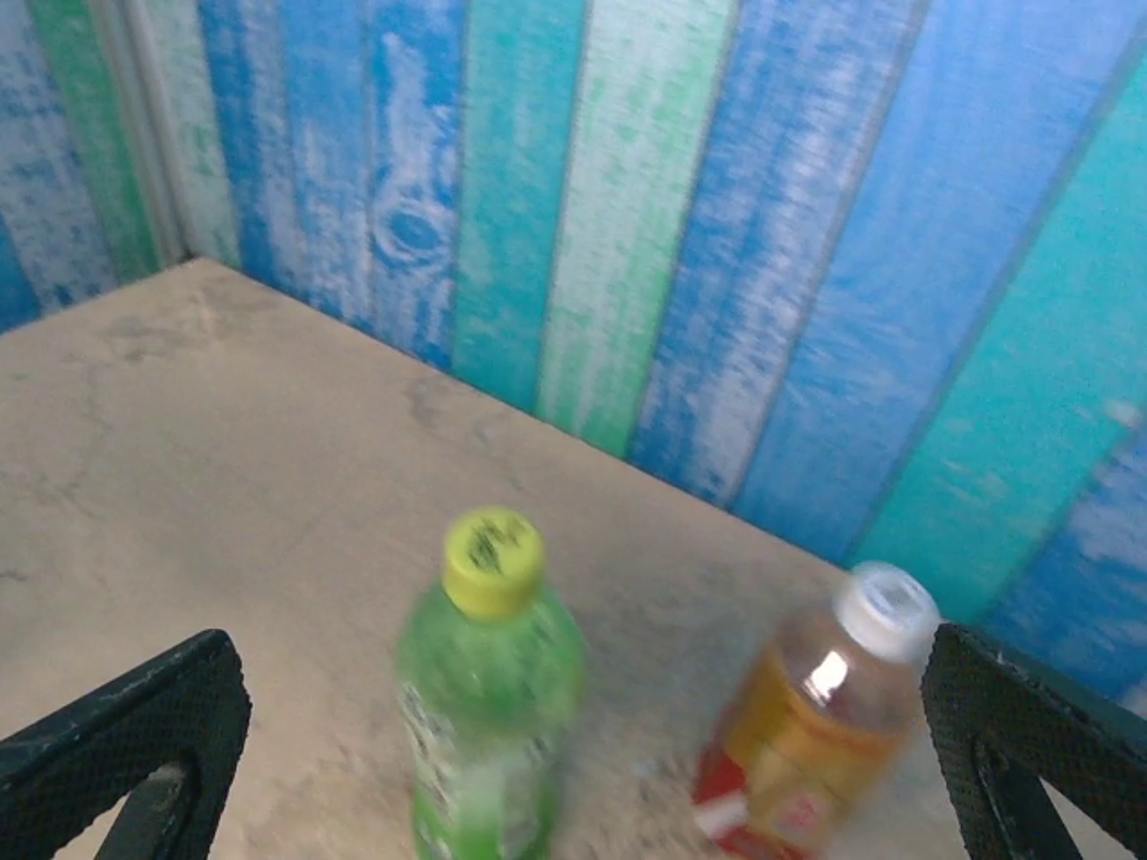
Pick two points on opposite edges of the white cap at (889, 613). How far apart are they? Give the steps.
True size ≈ 3.4 cm
Endpoints: (866, 650), (913, 578)
Apparent size = sqrt((913 - 866)^2 + (650 - 578)^2) = 86 px
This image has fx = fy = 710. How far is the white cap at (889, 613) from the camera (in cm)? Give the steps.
Depth = focal length * true size / apparent size = 710 * 3.4 / 86 = 28.1 cm
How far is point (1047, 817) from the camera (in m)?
0.08
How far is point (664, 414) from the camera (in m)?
0.55
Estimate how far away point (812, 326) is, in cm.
45.7
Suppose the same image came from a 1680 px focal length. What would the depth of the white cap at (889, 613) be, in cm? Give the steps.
Depth = focal length * true size / apparent size = 1680 * 3.4 / 86 = 66.4 cm
